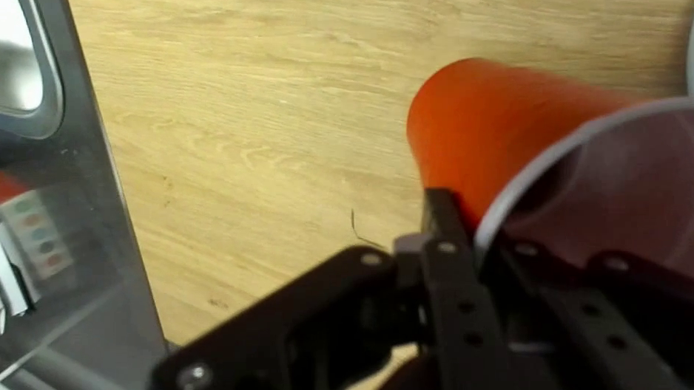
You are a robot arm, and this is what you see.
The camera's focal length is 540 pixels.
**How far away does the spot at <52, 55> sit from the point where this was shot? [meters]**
Around 0.53m.

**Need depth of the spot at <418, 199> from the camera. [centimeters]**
39cm.

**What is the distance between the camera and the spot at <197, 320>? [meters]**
It's roughly 0.64m from the lens.

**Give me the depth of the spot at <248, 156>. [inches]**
The camera is 18in from the spot at <248, 156>.

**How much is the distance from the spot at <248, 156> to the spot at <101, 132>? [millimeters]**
The distance is about 202mm.

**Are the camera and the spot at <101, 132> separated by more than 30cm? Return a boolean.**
True

